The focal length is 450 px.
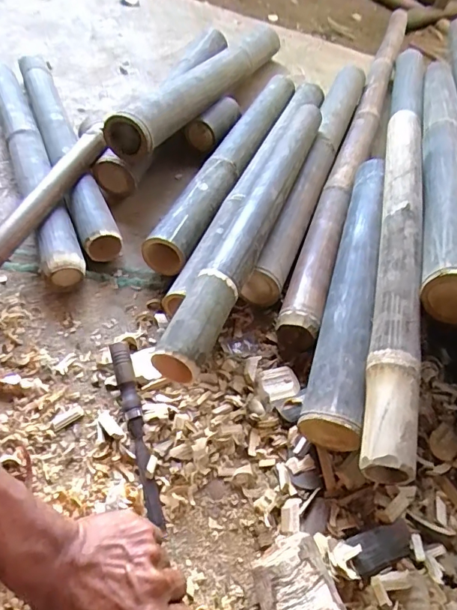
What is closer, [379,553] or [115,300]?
[379,553]

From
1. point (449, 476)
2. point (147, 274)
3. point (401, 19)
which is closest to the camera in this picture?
point (449, 476)

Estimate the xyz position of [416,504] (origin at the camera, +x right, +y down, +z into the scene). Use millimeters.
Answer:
(228, 242, 551)

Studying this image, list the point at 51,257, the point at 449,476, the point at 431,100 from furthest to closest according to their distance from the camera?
1. the point at 431,100
2. the point at 51,257
3. the point at 449,476

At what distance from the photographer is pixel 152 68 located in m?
1.157

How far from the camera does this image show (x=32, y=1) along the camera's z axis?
1.260 metres

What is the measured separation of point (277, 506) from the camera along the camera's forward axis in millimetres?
529

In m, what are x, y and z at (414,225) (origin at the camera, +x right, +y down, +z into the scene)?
(0.269, -0.115, 0.655)

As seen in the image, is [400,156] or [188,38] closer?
[400,156]

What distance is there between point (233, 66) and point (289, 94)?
0.167 meters

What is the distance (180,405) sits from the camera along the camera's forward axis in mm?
598

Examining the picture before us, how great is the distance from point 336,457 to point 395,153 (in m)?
0.502

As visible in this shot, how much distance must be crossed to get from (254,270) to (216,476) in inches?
11.15

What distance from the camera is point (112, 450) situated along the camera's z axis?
0.549 metres

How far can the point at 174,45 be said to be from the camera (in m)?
1.282

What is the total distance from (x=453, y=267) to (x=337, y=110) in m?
0.601

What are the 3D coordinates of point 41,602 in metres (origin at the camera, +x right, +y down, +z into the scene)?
(-0.136, 0.216, 0.330)

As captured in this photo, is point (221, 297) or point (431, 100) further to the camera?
point (431, 100)

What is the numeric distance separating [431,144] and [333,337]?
0.497m

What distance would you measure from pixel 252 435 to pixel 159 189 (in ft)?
1.658

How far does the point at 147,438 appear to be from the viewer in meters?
0.559

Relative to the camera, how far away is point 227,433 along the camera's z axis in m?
0.574

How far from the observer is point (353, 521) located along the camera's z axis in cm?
52.3
